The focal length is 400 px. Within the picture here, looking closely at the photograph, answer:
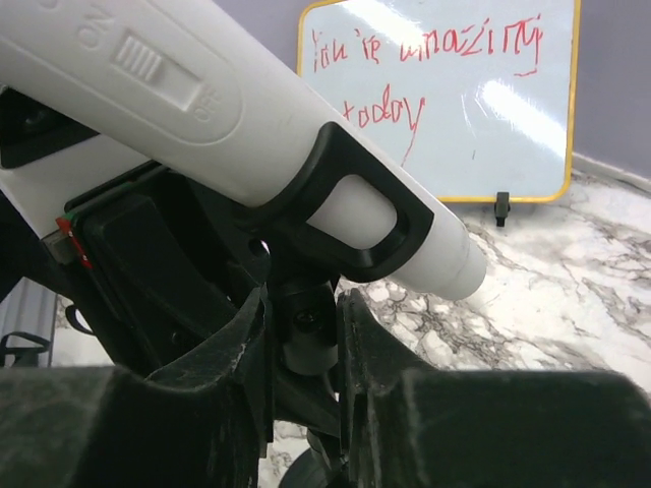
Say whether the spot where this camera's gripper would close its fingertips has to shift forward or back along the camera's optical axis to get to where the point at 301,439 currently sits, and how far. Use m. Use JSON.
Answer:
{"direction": "forward", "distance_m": 0.182}

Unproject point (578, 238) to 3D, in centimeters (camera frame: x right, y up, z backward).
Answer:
(28.2, 1.0, -44.6)

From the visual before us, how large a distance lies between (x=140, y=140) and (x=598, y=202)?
0.551 m

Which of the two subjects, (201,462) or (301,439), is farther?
(301,439)

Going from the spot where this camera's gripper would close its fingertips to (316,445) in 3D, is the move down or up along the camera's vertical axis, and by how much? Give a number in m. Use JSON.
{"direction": "down", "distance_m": 0.080}

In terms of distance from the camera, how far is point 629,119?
1.644ft

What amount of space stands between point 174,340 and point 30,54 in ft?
0.380

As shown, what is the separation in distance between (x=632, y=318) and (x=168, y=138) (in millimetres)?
426

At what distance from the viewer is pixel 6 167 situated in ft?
0.400

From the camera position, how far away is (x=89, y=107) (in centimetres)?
7.1

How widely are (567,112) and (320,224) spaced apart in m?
0.459

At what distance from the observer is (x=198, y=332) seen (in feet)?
0.476

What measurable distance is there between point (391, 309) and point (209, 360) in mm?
350

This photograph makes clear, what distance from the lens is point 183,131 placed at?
0.075 metres

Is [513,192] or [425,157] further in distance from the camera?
[425,157]

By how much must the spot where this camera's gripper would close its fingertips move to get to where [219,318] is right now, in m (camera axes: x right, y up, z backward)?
(-0.035, -0.007, 0.000)

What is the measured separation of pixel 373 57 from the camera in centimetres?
52.6

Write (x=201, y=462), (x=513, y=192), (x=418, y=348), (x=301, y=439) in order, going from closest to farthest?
(x=201, y=462) → (x=301, y=439) → (x=418, y=348) → (x=513, y=192)

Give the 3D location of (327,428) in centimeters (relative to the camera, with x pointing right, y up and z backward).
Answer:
(-0.1, -7.3, -16.1)

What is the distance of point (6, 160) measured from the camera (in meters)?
0.120

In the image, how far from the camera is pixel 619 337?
348mm

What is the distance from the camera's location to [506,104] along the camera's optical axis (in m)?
0.463

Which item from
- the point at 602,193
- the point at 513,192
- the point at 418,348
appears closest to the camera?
the point at 418,348

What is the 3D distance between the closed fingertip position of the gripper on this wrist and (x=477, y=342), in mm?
273

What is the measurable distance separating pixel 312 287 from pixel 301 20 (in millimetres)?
558

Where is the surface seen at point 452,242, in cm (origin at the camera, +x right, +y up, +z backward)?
(3.6, 0.1, -11.7)

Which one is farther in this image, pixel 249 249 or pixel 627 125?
pixel 627 125
